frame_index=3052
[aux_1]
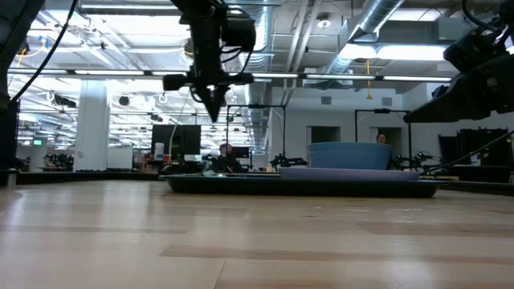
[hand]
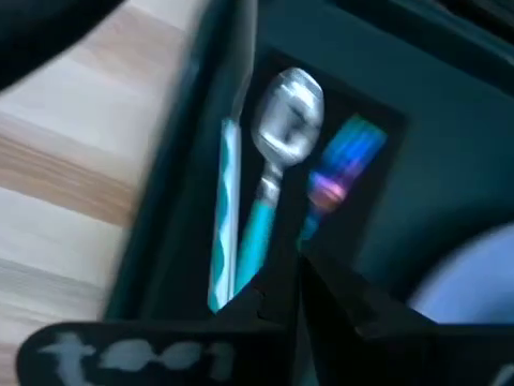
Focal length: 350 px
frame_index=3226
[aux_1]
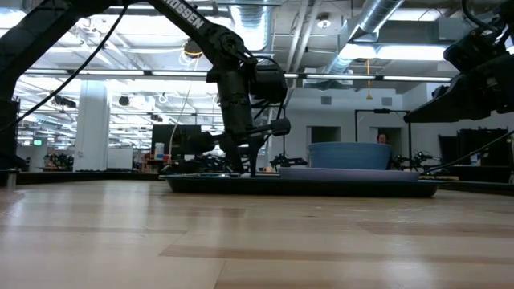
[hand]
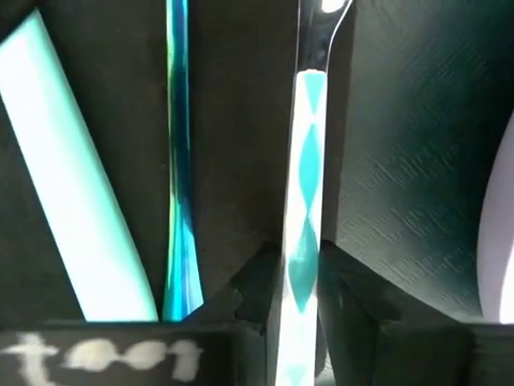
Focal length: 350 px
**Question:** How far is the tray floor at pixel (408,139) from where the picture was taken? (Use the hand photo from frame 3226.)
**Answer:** 4.1 inches.

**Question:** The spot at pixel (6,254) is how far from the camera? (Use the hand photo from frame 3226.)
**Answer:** 4.0 inches.

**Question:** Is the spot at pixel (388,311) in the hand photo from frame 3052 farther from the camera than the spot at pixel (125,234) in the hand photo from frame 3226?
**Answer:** No.

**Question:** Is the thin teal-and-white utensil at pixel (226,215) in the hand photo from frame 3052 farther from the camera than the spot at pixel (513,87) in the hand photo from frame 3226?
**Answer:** Yes.

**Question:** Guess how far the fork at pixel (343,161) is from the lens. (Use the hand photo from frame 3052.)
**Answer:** 9.5 inches.

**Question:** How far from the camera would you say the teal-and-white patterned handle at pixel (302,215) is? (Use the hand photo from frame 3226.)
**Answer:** 3.9 inches.

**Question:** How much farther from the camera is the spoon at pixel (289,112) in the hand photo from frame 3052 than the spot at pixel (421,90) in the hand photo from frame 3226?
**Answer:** 4.9 inches.

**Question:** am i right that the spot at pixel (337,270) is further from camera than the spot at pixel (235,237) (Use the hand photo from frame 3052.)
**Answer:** No.

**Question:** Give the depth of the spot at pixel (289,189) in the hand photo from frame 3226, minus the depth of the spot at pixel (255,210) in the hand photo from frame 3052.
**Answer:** -5.3 inches.

